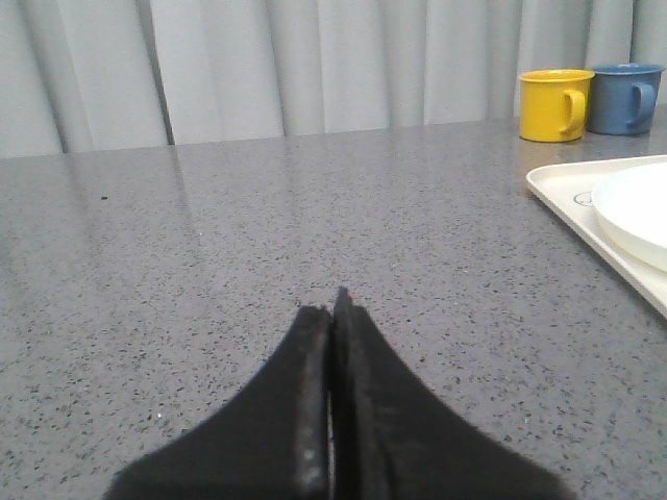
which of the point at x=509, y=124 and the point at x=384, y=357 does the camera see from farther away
point at x=509, y=124

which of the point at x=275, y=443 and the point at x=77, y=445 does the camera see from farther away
point at x=77, y=445

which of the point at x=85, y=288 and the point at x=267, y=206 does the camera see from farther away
point at x=267, y=206

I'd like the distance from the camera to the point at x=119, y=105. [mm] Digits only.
685

